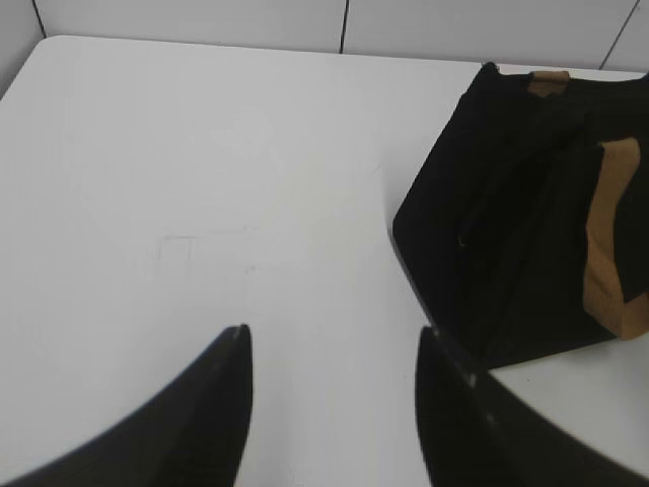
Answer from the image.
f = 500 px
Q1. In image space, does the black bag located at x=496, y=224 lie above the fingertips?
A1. yes

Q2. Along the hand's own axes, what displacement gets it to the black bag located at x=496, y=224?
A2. right 11.3 cm / down 4.5 cm / forward 22.3 cm

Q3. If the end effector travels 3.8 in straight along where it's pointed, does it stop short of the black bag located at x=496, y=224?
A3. yes

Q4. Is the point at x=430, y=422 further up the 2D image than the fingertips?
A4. no

